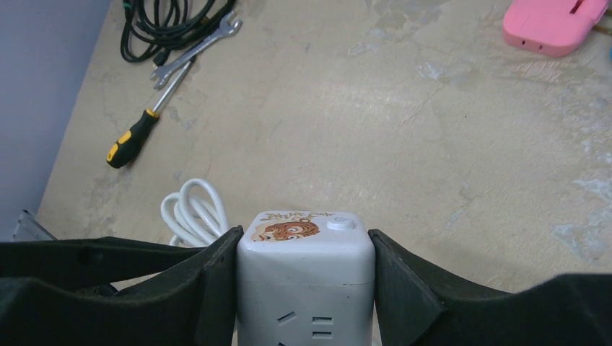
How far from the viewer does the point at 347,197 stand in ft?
0.977

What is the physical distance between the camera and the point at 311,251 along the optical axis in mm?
117

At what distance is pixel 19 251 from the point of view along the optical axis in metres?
0.107

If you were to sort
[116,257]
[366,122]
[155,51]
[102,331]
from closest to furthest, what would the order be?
[102,331] < [116,257] < [366,122] < [155,51]

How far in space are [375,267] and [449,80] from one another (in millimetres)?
211

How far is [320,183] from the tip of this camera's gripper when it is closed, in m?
0.167

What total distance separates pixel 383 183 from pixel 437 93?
0.303ft

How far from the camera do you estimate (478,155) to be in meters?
0.252

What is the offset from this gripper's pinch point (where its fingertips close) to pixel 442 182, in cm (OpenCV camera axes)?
(11.1, -2.2, 11.3)

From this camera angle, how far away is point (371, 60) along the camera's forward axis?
311 millimetres

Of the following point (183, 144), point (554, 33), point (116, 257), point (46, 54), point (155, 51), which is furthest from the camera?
point (46, 54)

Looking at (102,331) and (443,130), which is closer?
(102,331)

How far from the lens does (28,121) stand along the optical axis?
54.7 cm

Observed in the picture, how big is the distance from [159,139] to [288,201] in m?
0.239

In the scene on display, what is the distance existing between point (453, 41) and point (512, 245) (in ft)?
0.587

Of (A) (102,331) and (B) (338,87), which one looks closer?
(A) (102,331)

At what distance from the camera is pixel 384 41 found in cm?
30.8

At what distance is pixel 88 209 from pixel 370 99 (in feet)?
1.567

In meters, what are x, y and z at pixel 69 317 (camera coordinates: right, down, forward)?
(-0.035, 0.020, 0.044)

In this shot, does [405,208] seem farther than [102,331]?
Yes

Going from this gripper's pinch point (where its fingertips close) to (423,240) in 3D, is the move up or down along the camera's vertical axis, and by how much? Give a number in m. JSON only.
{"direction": "down", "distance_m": 0.026}

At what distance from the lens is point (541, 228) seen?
0.736 ft

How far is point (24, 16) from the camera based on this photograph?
1.680ft

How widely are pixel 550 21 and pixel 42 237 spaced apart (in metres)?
0.758

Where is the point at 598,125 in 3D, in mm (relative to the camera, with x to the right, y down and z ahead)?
(203, -36, 219)

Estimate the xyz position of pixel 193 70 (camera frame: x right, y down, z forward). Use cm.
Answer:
(-16.5, -15.0, 43.5)

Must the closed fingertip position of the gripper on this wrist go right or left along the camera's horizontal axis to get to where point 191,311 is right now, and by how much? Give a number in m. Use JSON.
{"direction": "left", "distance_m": 0.029}
